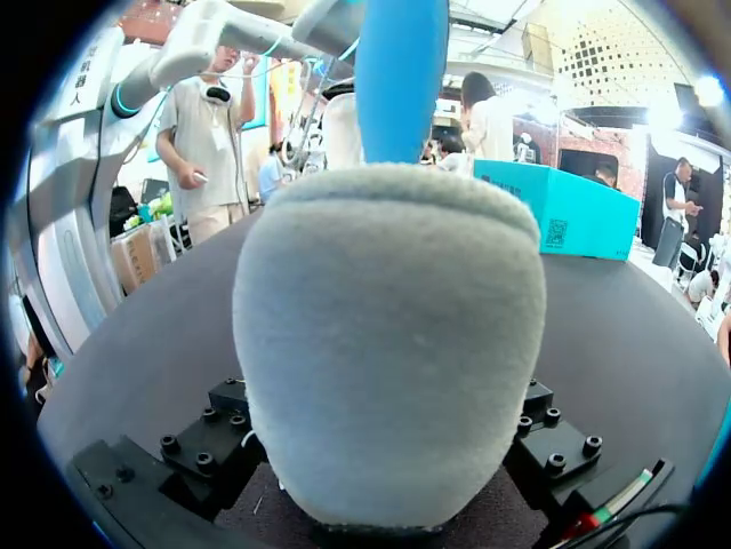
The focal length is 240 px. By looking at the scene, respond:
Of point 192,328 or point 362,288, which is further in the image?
point 192,328

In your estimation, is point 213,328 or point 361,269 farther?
point 213,328

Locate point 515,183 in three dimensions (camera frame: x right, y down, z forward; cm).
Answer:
(24.8, -18.1, 37.1)

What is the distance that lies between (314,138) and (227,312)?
3080 millimetres

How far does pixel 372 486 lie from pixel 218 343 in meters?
0.18

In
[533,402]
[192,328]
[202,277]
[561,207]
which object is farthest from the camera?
[561,207]

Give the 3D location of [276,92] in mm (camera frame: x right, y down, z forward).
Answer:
(-1930, -3470, 3075)

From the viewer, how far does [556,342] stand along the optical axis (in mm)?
159

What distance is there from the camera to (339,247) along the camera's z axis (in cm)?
3.7

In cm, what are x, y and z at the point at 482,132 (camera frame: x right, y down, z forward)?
(60.5, -89.8, 115.5)

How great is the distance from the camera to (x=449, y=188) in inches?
1.49

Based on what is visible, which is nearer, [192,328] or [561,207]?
[192,328]

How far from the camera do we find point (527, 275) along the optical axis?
38mm

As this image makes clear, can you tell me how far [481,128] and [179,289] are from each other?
1.56 m

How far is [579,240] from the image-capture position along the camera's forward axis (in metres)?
0.31

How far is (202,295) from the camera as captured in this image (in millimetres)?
227

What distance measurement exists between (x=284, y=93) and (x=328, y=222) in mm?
5115

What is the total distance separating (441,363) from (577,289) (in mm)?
305

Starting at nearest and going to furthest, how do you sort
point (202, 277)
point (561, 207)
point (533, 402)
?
point (533, 402) → point (202, 277) → point (561, 207)

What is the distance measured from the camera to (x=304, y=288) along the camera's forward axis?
0.122 ft

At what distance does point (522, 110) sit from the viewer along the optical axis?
4.01 metres

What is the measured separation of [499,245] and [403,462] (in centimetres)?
4.4

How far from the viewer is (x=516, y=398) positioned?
0.04m
